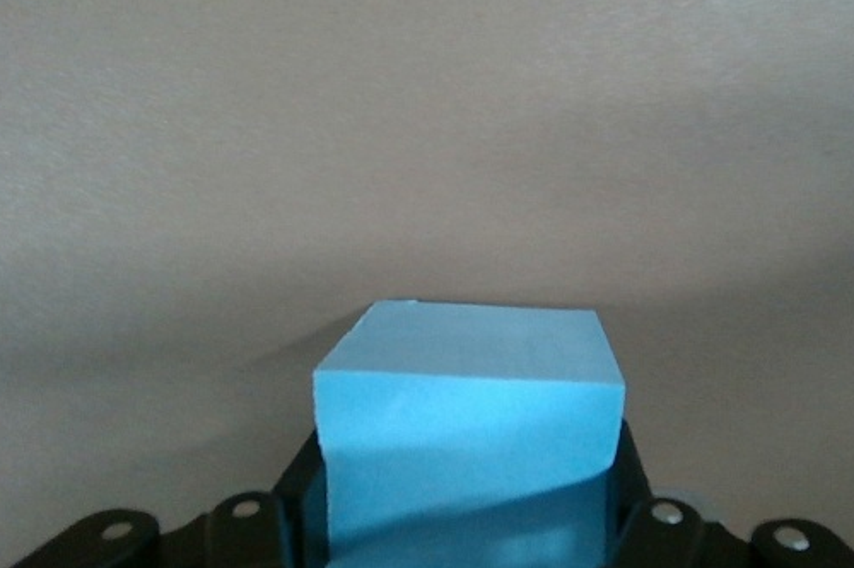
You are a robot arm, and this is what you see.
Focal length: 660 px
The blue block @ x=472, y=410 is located 4.2 centimetres from the end effector's fingertips.
